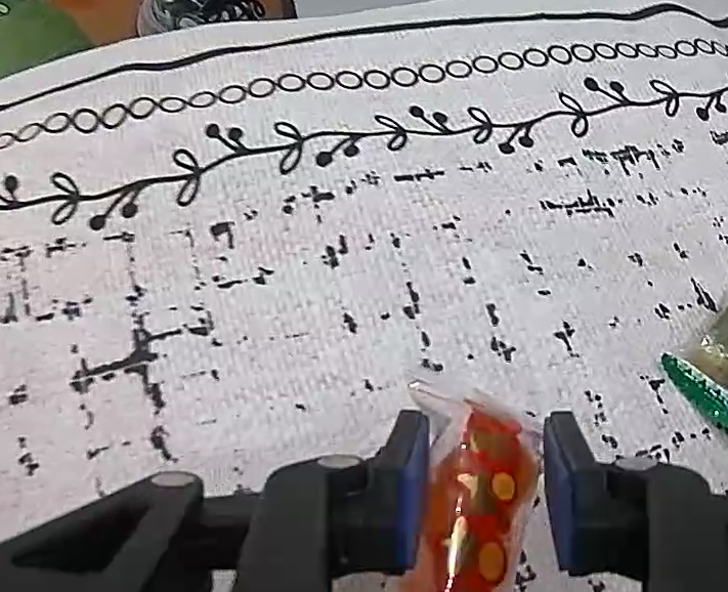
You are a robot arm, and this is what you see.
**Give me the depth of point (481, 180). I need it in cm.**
24 centimeters

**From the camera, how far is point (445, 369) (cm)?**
21 centimeters

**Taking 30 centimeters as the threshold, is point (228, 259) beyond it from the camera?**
no

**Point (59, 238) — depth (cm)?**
22 centimeters

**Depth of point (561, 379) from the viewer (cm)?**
21 centimeters

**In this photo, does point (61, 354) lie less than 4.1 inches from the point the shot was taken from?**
no

